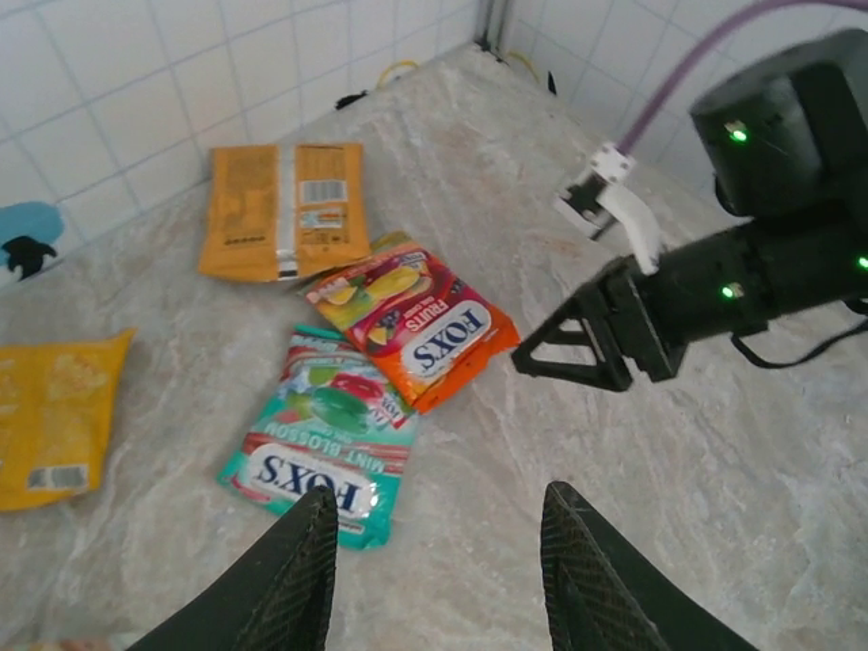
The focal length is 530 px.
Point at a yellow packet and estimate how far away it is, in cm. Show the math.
Pixel: (54, 414)
Edge pixels: (67, 343), (67, 498)
Apparent span = 498 - 343 = 155 px
True span ~ 12.2 cm
Depth = focal length * true span / apparent span = 530 * 12.2 / 155 = 41.7 cm
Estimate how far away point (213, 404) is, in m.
0.442
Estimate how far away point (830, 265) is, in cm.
25.2
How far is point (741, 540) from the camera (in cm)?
42.6
